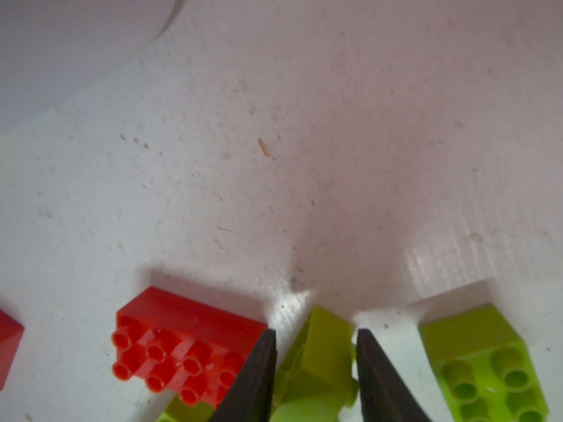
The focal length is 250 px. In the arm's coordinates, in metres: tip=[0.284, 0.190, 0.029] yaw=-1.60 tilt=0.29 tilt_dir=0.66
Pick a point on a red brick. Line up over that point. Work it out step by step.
Red brick: pixel (182, 344)
Going straight down, the gripper lands at: (310, 342)
Gap right in the picture ≈ -0.057 m
Gap up in the picture ≈ -0.011 m
Picture right, in the arm's axes = (cos(yaw), sin(yaw)) = (cos(-1.60), sin(-1.60)) = (-0.029, -1.000)
Picture up, in the arm's axes = (-sin(yaw), cos(yaw)) = (1.000, -0.029)
Move = gap right × picture right + gap up × picture up = -0.057 × (-0.029, -1.000) + (-0.011) × (1.000, -0.029) = (-0.009, 0.057) m
New position = tip + move = (0.284, 0.190) + (-0.009, 0.057) = (0.275, 0.247) m
Length of the move = √((-0.009)² + 0.057²) = 0.058 m
Already lined up (within 0.02 m)? 0.058 ≥ 0.02, so no
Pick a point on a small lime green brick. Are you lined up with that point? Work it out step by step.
Small lime green brick: pixel (481, 355)
Going straight down, the gripper lands at: (310, 342)
Gap right in the picture ≈ 0.060 m
Gap up in the picture ≈ 0.003 m
Picture right, in the arm's axes = (cos(yaw), sin(yaw)) = (cos(-1.60), sin(-1.60)) = (-0.029, -1.000)
Picture up, in the arm's axes = (-sin(yaw), cos(yaw)) = (1.000, -0.029)
Move = gap right × picture right + gap up × picture up = 0.060 × (-0.029, -1.000) + 0.003 × (1.000, -0.029) = (0.001, -0.060) m
New position = tip + move = (0.284, 0.190) + (0.001, -0.060) = (0.285, 0.130) m
Length of the move = √(0.001² + (-0.060)²) = 0.060 m
Lined up (within 0.02 m)? 0.060 ≥ 0.02, so no
